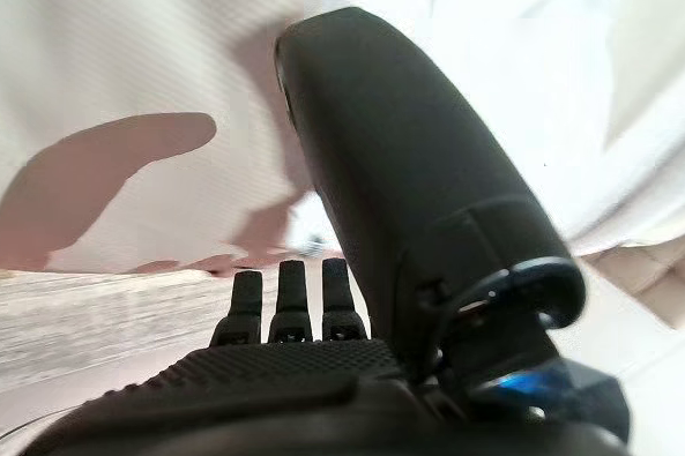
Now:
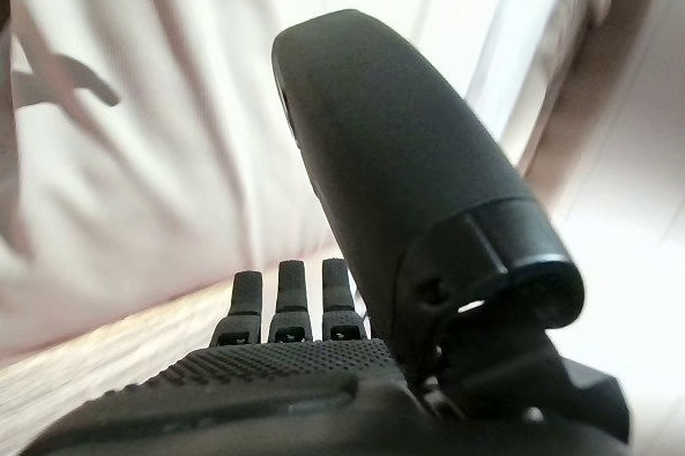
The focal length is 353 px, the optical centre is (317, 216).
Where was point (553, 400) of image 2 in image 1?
on the gripper
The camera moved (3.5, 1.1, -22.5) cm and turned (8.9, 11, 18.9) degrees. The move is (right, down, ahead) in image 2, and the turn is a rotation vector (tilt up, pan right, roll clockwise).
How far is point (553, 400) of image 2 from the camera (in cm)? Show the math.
Same point in image 1: it moves with the camera, so can't triangulate
Depth ≈ 5.0 cm
